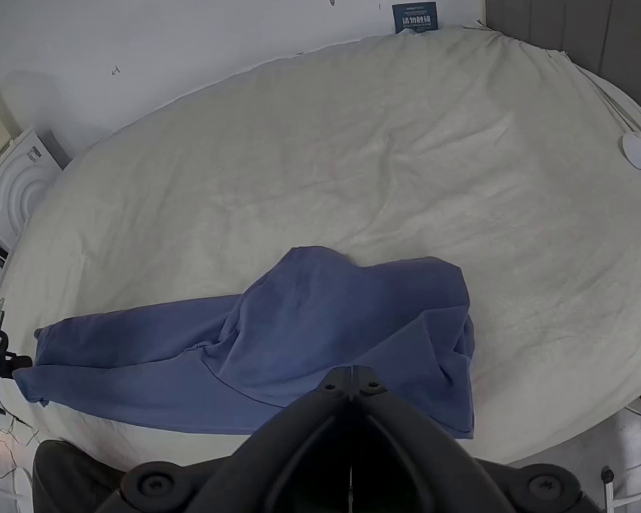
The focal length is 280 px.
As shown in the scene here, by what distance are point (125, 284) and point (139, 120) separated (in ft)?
3.150

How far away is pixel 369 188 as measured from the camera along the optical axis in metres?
0.334

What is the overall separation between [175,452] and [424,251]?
330 millimetres

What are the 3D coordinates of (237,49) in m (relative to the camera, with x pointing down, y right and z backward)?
(-0.809, -0.351, -0.907)

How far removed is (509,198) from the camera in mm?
272

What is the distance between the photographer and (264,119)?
1.723 ft

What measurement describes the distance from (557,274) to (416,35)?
0.906 meters

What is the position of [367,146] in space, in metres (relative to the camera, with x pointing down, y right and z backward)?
(-0.157, 0.065, -0.383)

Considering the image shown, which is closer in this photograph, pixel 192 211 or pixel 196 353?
pixel 196 353

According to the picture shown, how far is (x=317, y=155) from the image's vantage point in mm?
400

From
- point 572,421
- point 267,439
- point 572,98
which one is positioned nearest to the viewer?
point 267,439

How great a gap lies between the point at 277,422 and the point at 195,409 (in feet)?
0.711

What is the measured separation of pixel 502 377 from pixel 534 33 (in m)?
0.909

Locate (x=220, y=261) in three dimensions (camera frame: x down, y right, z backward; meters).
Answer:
(0.007, -0.120, -0.331)

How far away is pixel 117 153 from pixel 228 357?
88.8cm

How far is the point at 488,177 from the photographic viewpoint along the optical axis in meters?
0.297

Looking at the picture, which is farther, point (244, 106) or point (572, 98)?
point (244, 106)

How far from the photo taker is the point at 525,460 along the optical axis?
0.495 feet

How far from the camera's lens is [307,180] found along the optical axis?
1.223ft

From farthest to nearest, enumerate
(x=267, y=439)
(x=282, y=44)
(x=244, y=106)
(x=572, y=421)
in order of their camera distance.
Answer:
1. (x=282, y=44)
2. (x=244, y=106)
3. (x=572, y=421)
4. (x=267, y=439)

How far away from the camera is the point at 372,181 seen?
340 millimetres

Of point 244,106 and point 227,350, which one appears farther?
point 244,106

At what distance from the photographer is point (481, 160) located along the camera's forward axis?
0.315 m
